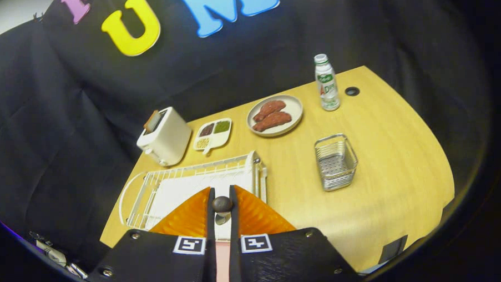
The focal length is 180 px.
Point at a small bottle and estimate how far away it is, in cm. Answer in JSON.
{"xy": [325, 82], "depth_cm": 45.5}
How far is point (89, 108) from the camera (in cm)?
90.9
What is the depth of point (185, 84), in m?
0.800
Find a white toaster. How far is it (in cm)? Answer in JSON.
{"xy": [164, 136], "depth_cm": 63.4}
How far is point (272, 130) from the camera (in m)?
0.573
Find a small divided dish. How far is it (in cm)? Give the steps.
Location: (213, 134)
Edge pixels: (192, 146), (231, 125)
Size in the image = sqrt((231 - 192)^2 + (146 - 125)^2) = 44 px
Real size ≈ 17.9 cm
Distance from the camera = focal length * real size / size in the image = 180 * 17.9 / 44 = 73.2 cm
